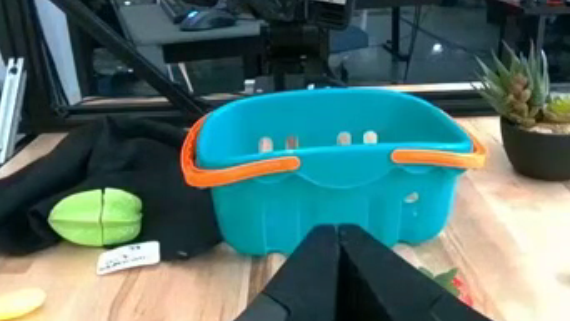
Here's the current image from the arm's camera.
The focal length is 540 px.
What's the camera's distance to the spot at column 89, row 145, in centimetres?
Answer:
59
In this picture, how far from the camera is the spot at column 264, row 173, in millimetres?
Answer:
389
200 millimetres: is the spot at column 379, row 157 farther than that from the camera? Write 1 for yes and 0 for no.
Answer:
1
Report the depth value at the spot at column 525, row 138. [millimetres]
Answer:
544
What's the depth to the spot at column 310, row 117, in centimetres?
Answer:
53
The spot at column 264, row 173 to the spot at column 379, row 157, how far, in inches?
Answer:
3
